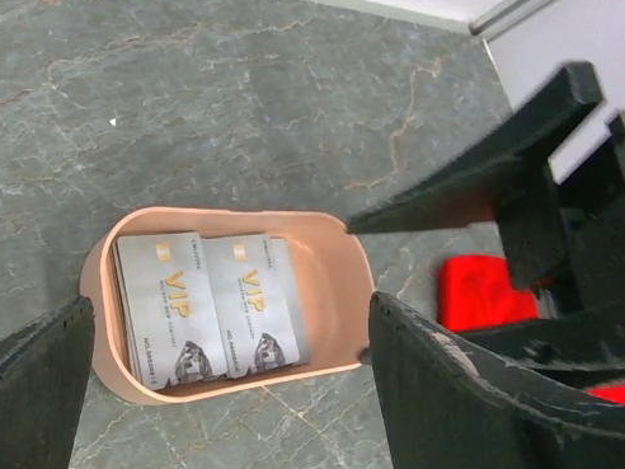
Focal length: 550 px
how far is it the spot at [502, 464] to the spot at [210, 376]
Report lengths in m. 0.248
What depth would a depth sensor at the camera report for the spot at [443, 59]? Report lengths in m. 0.640
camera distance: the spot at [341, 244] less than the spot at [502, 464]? no
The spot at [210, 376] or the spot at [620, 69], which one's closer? spot at [210, 376]
